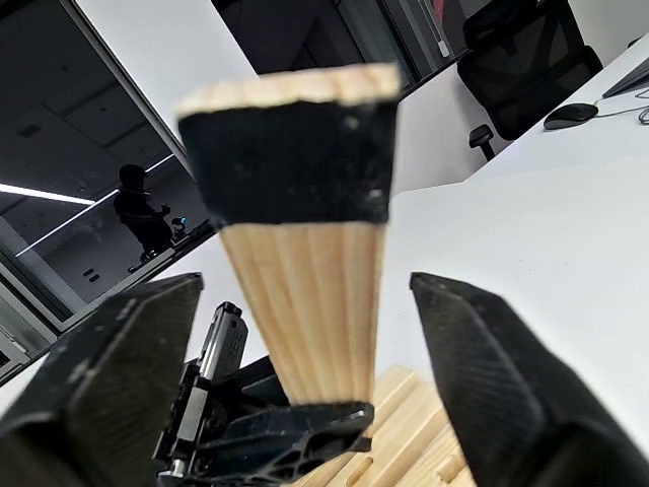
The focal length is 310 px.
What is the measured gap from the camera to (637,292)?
0.273 meters

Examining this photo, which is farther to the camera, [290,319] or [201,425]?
[201,425]

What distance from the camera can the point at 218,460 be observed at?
0.112 m

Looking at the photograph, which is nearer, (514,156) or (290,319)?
(290,319)

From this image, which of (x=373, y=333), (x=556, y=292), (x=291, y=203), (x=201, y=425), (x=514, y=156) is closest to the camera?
(x=291, y=203)

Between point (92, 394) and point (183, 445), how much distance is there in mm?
77

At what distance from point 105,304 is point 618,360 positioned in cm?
33.8

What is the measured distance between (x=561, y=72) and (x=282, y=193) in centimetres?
169.0

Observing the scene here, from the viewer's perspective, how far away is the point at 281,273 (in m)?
0.076

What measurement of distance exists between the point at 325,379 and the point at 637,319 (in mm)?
312

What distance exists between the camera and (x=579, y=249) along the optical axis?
1.172 feet

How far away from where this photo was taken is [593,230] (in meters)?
0.365

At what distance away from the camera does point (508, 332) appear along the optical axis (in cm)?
6.0

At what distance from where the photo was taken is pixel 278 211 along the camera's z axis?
6.6 centimetres

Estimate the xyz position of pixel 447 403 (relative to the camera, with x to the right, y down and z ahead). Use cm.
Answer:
(3.3, 3.6, 7.9)

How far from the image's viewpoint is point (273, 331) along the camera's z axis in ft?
0.284

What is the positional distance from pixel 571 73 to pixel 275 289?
66.90 inches

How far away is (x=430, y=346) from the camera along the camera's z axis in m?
0.088

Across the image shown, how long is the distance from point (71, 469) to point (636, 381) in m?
0.326

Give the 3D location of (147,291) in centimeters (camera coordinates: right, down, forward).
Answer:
(-4.1, 0.7, 7.4)

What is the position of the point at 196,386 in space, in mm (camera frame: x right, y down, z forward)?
(-51, 52, 130)

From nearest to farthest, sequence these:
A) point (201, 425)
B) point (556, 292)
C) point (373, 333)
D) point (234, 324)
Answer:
1. point (373, 333)
2. point (201, 425)
3. point (234, 324)
4. point (556, 292)

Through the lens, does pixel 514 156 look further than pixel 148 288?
Yes
